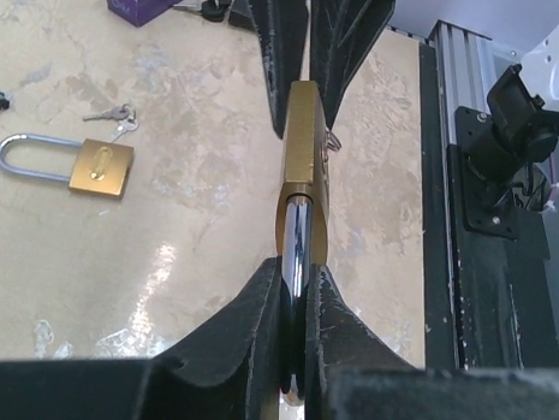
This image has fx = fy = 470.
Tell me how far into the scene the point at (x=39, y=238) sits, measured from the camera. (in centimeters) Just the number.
41.9

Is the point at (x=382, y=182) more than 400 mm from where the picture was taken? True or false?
True.

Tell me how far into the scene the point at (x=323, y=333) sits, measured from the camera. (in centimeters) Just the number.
8.9

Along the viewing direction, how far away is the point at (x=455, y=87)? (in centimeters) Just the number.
66.1

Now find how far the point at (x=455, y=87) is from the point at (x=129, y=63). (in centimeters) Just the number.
44.4

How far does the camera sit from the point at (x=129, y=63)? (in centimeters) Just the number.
54.3

